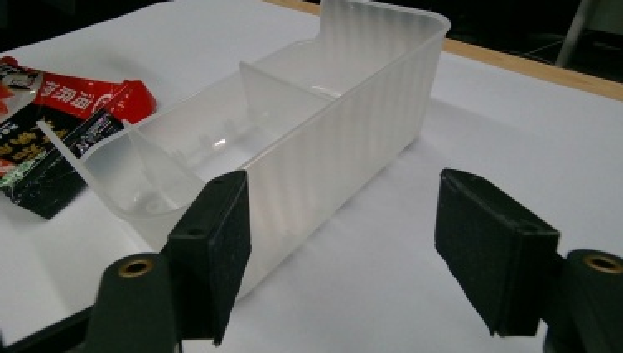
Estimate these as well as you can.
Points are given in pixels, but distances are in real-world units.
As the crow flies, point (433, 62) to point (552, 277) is 195 mm.
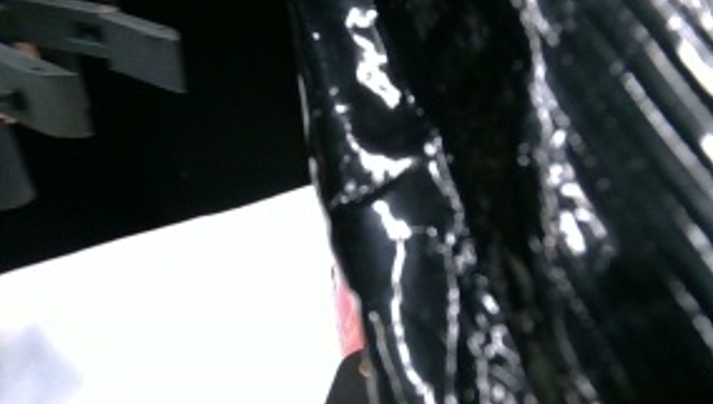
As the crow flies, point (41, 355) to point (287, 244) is 205 mm.
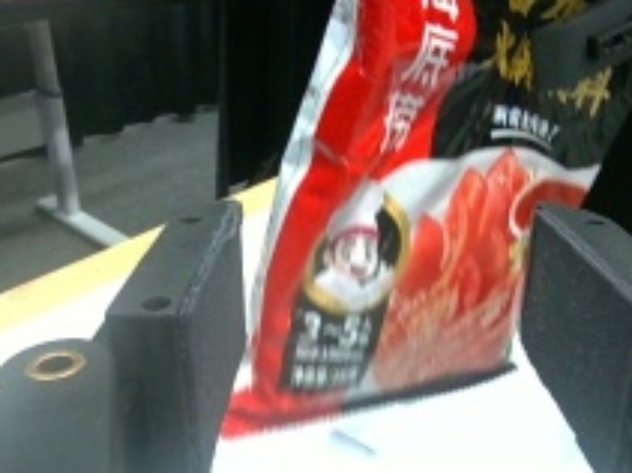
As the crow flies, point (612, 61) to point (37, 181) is 2242 mm.
